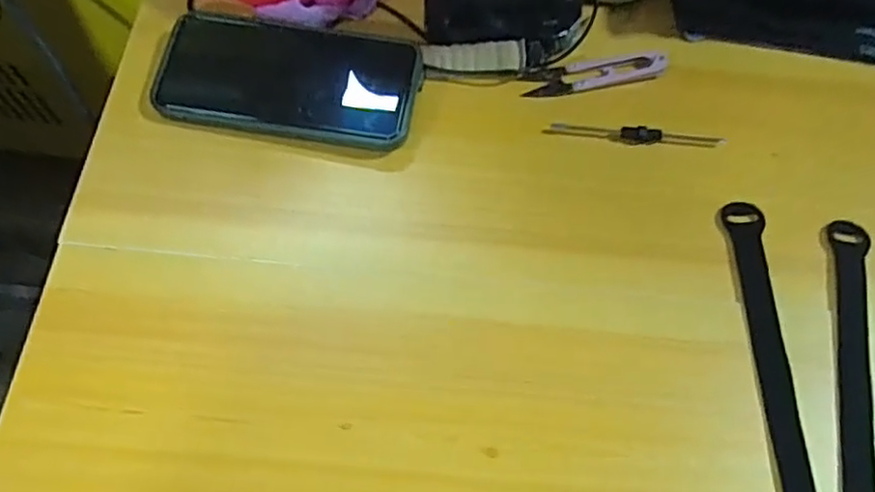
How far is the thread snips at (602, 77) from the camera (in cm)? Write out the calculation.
Edge pixels: (523, 93), (667, 67)
Actual size ≈ 9.8 cm
Size in the image = √((667 - 523)² + (93 - 67)²) = 146 px
Focal length ≈ 620 px
Depth = focal length × actual size / size in the image = 620 × 9.8 / 146 = 41.6 cm
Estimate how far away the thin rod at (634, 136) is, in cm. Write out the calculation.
Edge pixels: (544, 132), (721, 138)
Actual size ≈ 11.6 cm
Size in the image = √((721 - 544)² + (138 - 132)²) = 177 px
Depth = focal length × actual size / size in the image = 620 × 11.6 / 177 = 40.6 cm
